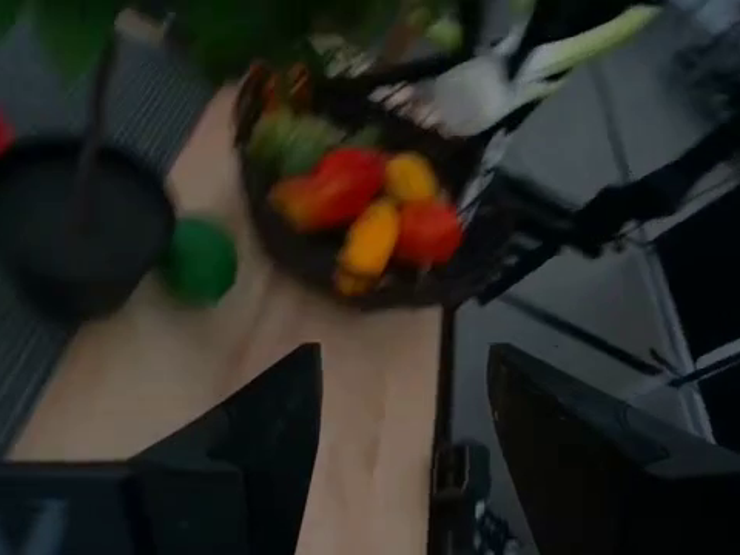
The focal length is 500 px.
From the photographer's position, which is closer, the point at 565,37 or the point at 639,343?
the point at 565,37

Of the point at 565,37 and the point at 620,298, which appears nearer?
the point at 565,37

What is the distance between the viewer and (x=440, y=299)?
0.495m

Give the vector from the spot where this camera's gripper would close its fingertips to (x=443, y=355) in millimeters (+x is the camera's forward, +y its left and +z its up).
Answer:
(440, -71, -66)

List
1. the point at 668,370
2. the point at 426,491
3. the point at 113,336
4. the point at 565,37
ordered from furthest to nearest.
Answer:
the point at 668,370
the point at 426,491
the point at 113,336
the point at 565,37

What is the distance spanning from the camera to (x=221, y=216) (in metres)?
0.499

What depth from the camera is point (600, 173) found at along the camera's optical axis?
303.6cm

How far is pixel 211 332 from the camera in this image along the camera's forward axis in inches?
16.92

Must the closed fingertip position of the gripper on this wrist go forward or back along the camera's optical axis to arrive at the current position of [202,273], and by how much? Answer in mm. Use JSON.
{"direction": "forward", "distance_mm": 290}

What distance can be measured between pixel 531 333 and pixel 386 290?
1649mm

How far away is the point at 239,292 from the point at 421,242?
7.99 inches

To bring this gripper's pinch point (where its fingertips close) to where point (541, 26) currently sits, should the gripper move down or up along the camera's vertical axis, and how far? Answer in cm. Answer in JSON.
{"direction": "up", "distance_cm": 18.0}

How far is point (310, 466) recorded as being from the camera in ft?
0.309

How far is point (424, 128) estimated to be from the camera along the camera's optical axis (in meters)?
0.721

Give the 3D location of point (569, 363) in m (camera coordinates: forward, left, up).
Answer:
(2.022, -0.808, -0.347)

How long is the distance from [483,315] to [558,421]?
1903 millimetres

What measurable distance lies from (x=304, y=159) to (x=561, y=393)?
0.417 meters

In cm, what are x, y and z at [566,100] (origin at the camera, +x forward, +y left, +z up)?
(338.1, -132.6, 119.3)

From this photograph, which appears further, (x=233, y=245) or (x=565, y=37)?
(x=233, y=245)

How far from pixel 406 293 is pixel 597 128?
341.6cm

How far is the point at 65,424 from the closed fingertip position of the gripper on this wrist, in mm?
329

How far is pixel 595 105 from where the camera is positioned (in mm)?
3619

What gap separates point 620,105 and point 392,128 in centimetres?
385.4

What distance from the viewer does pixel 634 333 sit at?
2371 mm

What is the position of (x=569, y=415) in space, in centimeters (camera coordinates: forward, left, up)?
(7.3, -2.9, -2.0)

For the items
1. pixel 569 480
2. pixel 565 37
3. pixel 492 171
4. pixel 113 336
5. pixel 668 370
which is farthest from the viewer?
pixel 668 370

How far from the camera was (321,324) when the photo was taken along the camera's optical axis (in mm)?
491
